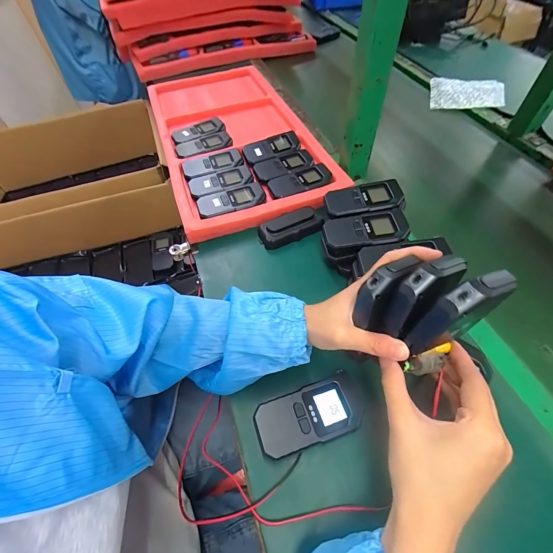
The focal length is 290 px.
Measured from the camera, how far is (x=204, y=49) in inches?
32.77

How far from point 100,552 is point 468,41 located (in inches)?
53.80

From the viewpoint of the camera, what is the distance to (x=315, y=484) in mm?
292

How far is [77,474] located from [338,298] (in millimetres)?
263

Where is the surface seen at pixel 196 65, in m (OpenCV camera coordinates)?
(-0.238, -0.630, 0.853)

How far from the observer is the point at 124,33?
781 millimetres

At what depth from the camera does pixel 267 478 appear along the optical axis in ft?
0.954

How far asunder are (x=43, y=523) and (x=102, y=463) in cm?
4.7

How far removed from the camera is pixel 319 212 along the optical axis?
0.481 meters

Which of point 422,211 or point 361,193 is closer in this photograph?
point 361,193

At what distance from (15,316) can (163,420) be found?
1.013ft

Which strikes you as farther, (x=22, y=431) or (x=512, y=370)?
(x=512, y=370)

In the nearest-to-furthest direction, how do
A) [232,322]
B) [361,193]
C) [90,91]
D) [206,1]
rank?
[232,322] < [361,193] < [206,1] < [90,91]

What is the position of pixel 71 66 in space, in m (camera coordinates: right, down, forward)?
(-0.921, -0.943, 1.285)

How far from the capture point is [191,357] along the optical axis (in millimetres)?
327

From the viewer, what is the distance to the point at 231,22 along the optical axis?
85.4cm

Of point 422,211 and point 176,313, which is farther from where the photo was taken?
point 422,211

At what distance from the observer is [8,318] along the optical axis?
0.707 ft

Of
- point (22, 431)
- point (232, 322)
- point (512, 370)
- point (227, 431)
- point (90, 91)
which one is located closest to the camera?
point (22, 431)

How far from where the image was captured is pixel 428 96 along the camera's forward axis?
27.18 inches

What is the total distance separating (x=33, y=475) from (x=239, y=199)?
40.5 cm

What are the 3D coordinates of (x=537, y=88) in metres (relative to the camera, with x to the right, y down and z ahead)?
(0.492, -0.354, 0.538)

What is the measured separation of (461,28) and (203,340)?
1.171 m
